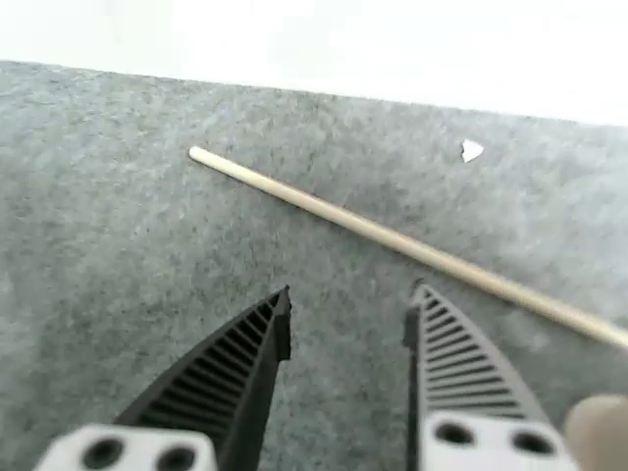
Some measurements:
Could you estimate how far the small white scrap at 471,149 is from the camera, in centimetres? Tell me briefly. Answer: Measured from the camera, the small white scrap at 471,149 is 20.5 centimetres away.
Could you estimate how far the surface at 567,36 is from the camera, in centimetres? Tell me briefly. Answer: Measured from the camera, the surface at 567,36 is 19.4 centimetres away.
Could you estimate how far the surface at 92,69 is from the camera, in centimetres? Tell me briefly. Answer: Measured from the camera, the surface at 92,69 is 22.2 centimetres away.
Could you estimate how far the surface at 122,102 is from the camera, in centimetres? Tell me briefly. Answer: Measured from the camera, the surface at 122,102 is 20.8 centimetres away.
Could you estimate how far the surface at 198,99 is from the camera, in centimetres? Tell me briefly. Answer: Measured from the camera, the surface at 198,99 is 21.2 centimetres away.
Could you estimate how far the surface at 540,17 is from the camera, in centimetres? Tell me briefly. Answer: Measured from the camera, the surface at 540,17 is 18.7 centimetres away.
